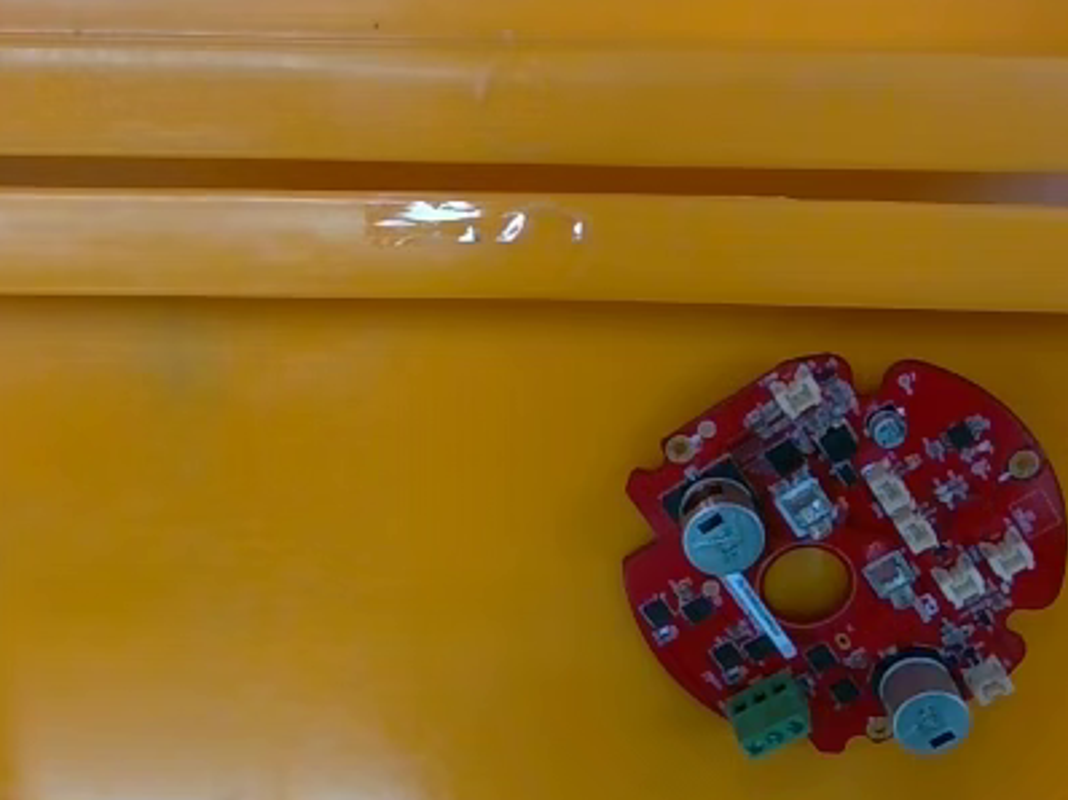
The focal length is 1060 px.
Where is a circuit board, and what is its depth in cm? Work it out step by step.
Location: (935, 511)
Endpoints: (629, 556), (1066, 549)
Size in pixels = sqrt((1066 - 629)**2 + (556 - 549)**2) = 437 px
Physical size ~ 9.0 cm
Distance from the camera = focal length * physical size / size in pixels = 1060 * 9.0 / 437 = 21.8 cm
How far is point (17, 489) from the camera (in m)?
0.23
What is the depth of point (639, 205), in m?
0.15
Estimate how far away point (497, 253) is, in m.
0.15
